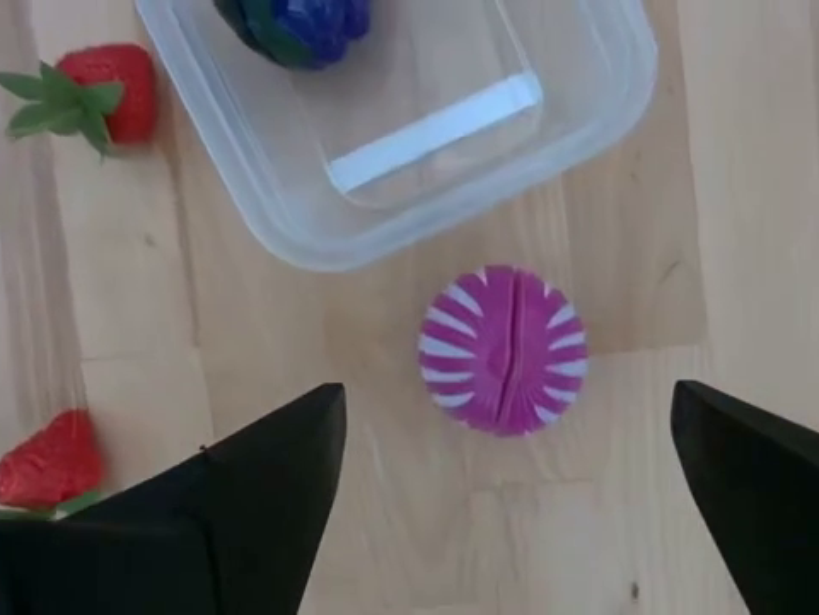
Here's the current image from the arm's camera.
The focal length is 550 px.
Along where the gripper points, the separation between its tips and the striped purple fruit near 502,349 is 5.1 cm.
